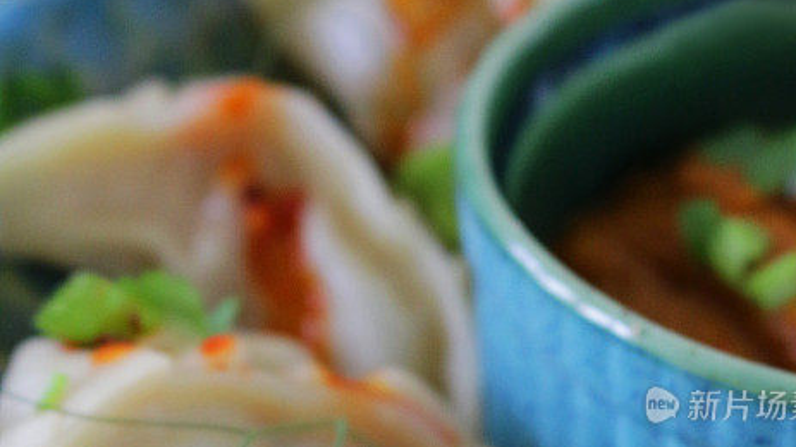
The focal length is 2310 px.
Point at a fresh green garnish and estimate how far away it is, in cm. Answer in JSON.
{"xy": [128, 308], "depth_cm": 32.6}
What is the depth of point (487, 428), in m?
0.35
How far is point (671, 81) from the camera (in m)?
0.36
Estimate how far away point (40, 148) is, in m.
0.35
